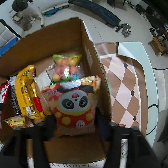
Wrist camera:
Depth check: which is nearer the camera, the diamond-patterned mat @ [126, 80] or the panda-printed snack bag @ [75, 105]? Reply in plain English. From the camera's viewpoint, the closer of the diamond-patterned mat @ [126, 80] and the panda-printed snack bag @ [75, 105] is the panda-printed snack bag.
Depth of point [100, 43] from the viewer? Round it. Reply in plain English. Point [100, 43] lies at roughly 0.21 m from the camera.
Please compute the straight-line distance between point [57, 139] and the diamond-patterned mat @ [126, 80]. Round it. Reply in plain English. distance from point [57, 139] to the diamond-patterned mat @ [126, 80] is roughly 0.25 m
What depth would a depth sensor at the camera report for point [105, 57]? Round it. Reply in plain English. Looking through the camera, point [105, 57] is about 0.21 m away.
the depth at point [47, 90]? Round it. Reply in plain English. Along the camera's viewing axis, point [47, 90] is 0.08 m out.
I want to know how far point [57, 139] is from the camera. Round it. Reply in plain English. The z-distance from the camera to point [57, 139] is 0.16 m.
